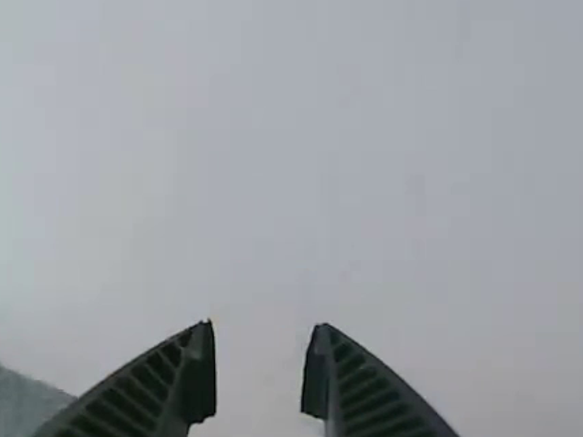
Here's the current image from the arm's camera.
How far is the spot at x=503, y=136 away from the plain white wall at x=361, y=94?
Approx. 7.7 cm
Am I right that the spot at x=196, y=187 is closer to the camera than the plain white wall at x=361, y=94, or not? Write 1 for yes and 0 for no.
0
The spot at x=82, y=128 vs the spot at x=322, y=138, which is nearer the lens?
The spot at x=322, y=138
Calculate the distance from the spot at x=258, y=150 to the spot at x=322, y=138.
Approx. 4.5 cm
